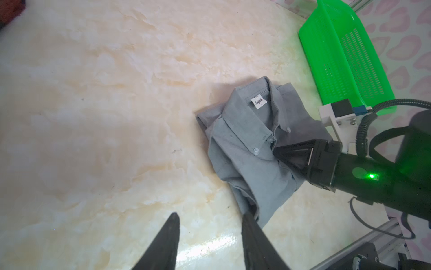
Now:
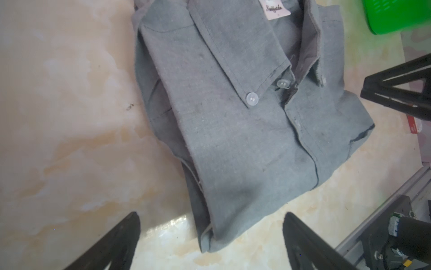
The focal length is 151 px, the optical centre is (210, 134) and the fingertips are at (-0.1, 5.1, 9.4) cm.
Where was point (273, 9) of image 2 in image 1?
[258, 102]
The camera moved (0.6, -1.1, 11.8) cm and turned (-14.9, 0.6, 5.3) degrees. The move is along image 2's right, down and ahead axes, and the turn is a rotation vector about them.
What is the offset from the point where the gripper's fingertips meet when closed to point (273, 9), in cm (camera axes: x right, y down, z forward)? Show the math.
In image 1: (258, 102)
Lens distortion: small, but non-square pixels can throw off triangulation
Depth ≈ 16.7 cm
Right of the camera ≈ 7.0 cm
Down from the camera ≈ -13.0 cm
From the fingertips = (right, down, depth) - fingertips = (7.0, -13.0, 16.7) - (-0.1, 5.1, 9.4) = (7.1, -18.1, 7.3) cm
Would closing now pinch that exact spot? no
